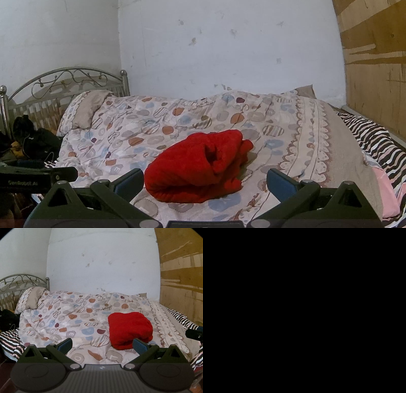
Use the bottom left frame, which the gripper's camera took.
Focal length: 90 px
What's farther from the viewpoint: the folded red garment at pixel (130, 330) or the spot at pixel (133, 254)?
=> The spot at pixel (133, 254)
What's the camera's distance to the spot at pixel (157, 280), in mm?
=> Approx. 1458 millimetres
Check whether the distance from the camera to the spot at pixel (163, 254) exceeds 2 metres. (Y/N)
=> N
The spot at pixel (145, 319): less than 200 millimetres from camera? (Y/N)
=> N
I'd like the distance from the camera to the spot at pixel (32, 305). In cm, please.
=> Approx. 71.9 centimetres
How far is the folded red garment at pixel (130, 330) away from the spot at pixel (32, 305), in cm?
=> Approx. 88.2 centimetres
